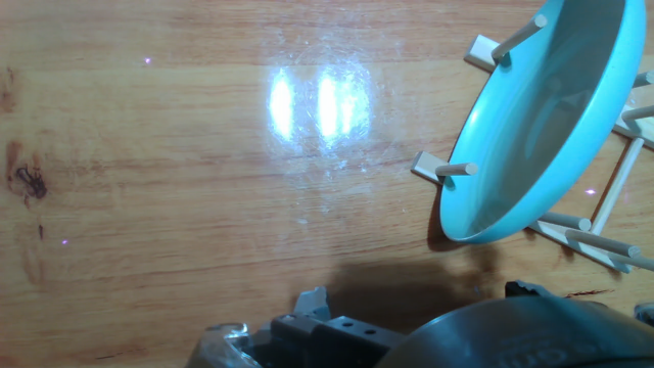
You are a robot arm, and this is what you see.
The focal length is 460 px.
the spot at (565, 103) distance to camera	32.2 centimetres
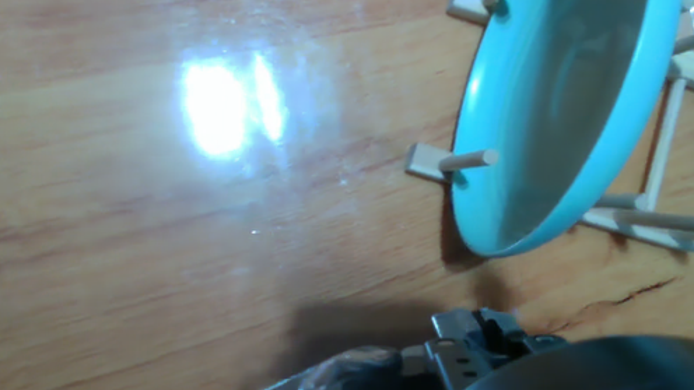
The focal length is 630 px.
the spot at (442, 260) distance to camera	43.2 centimetres
